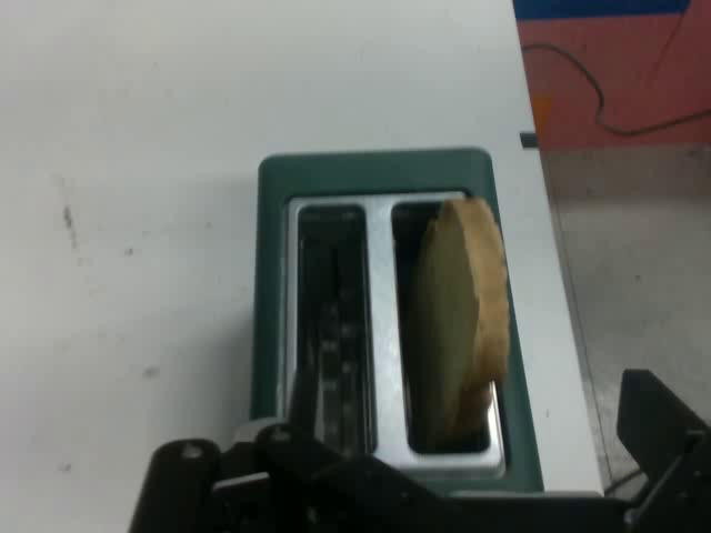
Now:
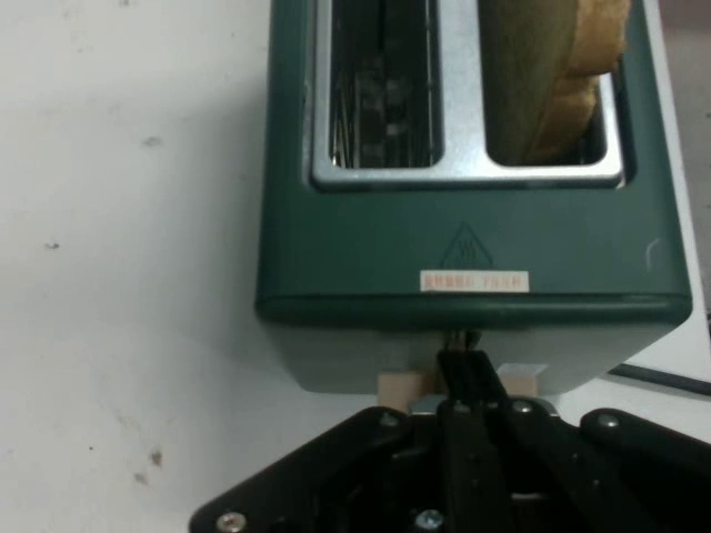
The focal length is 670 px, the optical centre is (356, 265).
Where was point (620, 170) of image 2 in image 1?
[501, 460]
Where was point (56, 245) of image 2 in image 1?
[67, 467]
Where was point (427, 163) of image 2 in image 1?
[368, 446]
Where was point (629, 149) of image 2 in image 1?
[507, 443]
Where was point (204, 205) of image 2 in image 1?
[194, 427]
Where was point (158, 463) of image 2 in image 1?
out of view
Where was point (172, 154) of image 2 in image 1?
[168, 382]
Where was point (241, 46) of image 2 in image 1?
[227, 286]
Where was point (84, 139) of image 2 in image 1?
[94, 370]
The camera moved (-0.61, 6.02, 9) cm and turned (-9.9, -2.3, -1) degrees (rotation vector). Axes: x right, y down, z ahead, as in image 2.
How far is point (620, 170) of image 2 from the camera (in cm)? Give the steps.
In image 1: (501, 460)
Lens distortion: small
Without the rotation = (501, 460) rotated by (9.9, 2.3, 1) degrees = (522, 343)
Parallax in y = 343 - 170 = 173 px
Pixels from centre = 343 - 265 = 78 px
Depth = (focal length · move down - pixels from centre · move ahead) / parallax = (670 · 6.02 - 78 · 9) / 173 = (4033.4 - 702) / 173 = 3331.4 / 173 = 19.3 cm
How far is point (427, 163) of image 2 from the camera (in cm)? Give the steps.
In image 1: (368, 446)
Lens distortion: small
Without the rotation = (368, 446) rotated by (9.9, 2.3, 1) degrees = (392, 327)
Parallax in y = 327 - 163 = 164 px
Pixels from centre = 327 - 265 = 62 px
Depth = (focal length · move down - pixels from centre · move ahead) / parallax = (670 · 6.02 - 62 · 9) / 164 = (4033.4 - 558) / 164 = 3475.4 / 164 = 21.2 cm
